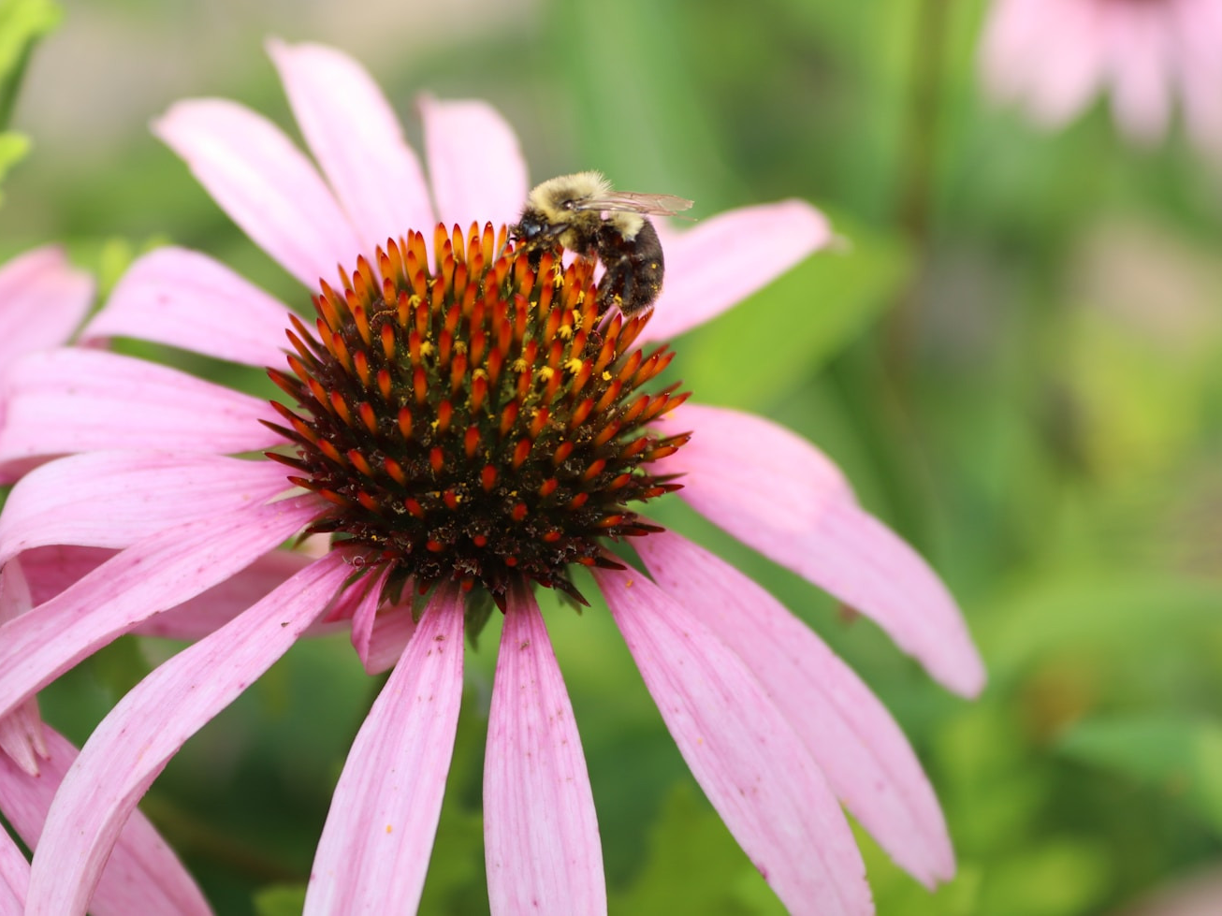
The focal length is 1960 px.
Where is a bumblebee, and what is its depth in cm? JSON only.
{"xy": [602, 232], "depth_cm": 17.3}
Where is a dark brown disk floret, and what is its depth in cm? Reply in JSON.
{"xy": [474, 414], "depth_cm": 16.5}
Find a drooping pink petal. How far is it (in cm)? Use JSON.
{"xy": [98, 617], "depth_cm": 15.1}
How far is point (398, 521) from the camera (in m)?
0.16
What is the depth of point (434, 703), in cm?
15.2
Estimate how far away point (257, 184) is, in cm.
18.2
